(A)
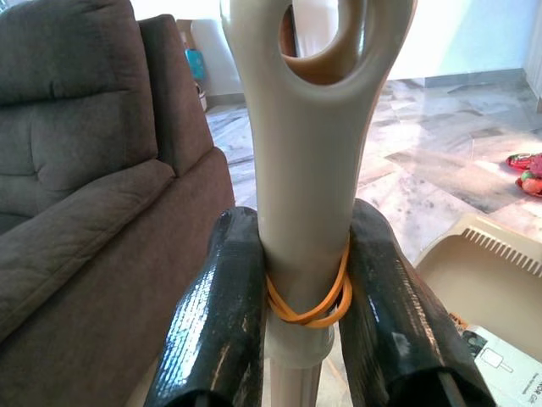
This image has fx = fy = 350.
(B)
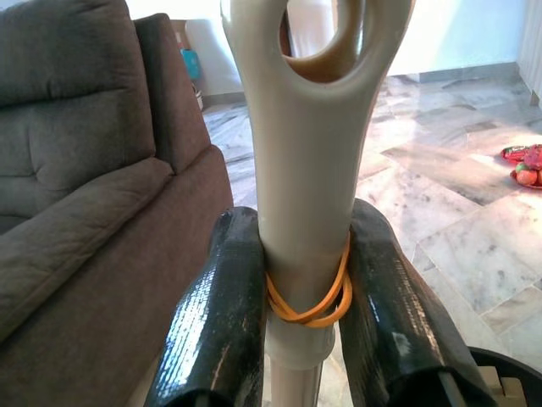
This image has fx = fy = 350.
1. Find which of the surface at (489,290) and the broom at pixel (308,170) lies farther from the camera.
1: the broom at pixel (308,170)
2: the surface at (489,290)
2
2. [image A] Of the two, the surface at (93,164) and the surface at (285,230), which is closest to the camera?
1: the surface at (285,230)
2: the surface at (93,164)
1
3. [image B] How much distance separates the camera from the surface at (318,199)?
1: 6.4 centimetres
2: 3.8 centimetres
1
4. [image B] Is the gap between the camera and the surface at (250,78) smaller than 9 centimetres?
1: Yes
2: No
1
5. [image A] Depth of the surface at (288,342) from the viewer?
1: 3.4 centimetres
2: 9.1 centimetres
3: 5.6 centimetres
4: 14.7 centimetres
2
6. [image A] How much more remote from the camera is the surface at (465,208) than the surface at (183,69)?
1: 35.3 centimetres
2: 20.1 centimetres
1
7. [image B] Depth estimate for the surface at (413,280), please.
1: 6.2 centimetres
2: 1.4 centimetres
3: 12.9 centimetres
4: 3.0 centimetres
1
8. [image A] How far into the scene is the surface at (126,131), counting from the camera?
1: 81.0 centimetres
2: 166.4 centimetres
1
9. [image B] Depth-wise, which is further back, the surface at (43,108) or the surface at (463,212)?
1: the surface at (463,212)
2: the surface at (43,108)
1
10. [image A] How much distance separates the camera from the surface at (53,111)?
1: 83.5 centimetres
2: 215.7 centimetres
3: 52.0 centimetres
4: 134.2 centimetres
1
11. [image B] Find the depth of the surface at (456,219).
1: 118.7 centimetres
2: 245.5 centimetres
1
